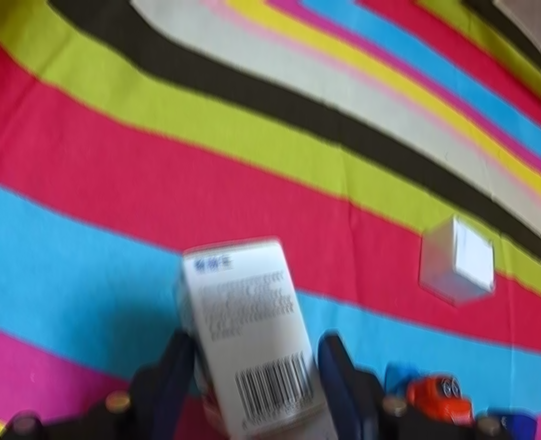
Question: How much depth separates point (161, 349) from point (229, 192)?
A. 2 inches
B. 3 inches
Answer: A

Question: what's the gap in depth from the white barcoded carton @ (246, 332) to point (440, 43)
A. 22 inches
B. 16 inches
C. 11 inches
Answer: C

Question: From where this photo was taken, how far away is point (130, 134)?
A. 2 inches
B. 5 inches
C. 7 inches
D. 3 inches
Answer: C

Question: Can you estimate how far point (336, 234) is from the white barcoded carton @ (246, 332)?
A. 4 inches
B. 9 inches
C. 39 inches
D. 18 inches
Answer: A

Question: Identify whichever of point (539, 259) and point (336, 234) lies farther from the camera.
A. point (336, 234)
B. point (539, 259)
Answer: B

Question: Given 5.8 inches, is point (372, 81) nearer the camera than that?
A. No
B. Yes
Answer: A

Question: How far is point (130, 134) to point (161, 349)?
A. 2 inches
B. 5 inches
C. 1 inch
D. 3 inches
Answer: B

